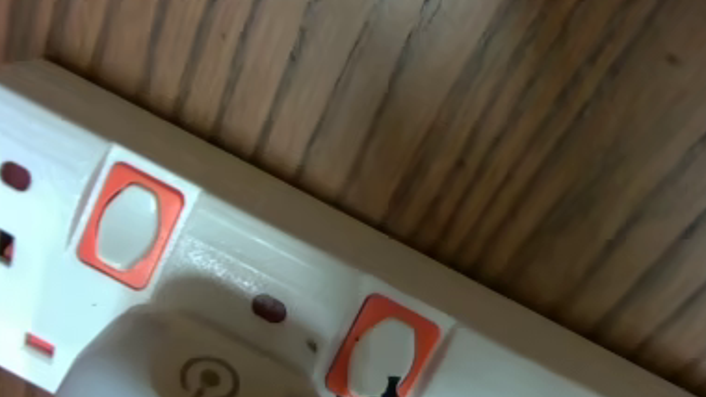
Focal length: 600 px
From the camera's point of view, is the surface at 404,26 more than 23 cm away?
No
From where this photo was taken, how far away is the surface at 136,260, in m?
0.12 m
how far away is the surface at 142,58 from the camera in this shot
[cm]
13 cm
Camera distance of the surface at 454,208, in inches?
5 in
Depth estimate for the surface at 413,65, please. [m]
0.11 m
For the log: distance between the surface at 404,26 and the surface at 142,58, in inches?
2 in
